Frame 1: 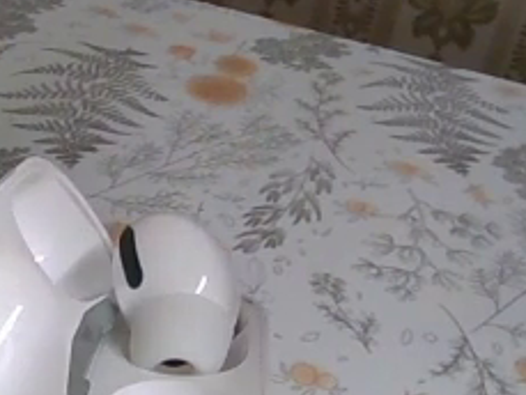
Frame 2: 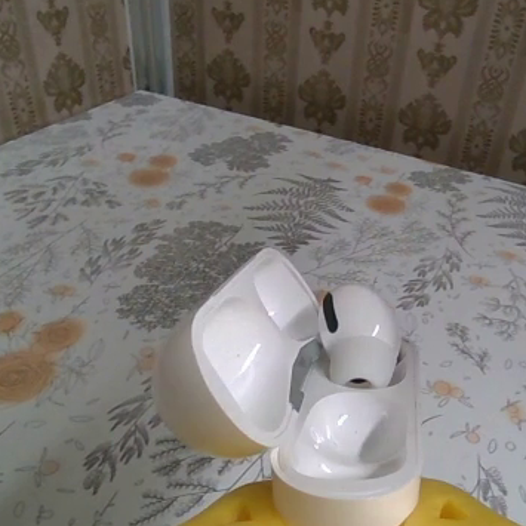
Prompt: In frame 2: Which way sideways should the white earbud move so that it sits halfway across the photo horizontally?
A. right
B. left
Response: B.

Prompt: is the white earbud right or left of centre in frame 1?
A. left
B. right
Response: A.

